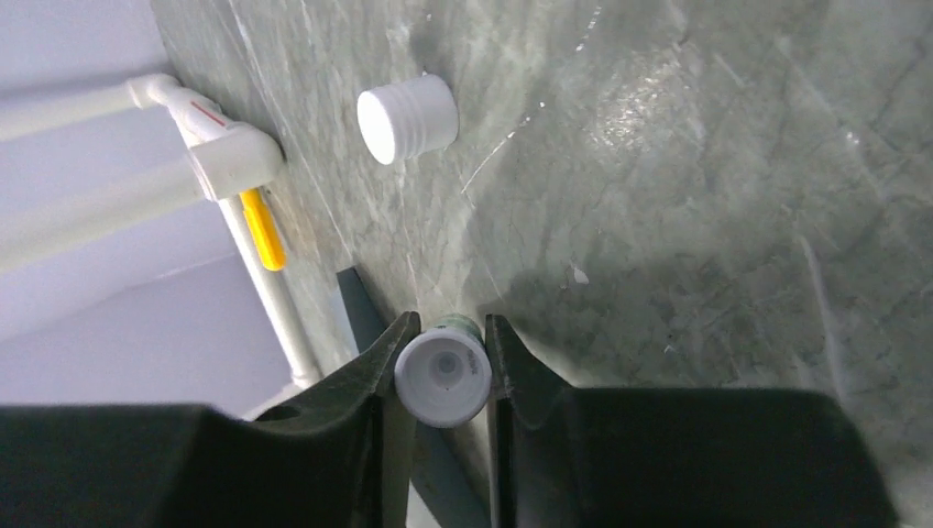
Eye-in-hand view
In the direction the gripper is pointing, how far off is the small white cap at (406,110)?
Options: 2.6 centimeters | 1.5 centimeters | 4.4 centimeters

2.6 centimeters

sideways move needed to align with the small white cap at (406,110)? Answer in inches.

0.5 inches left

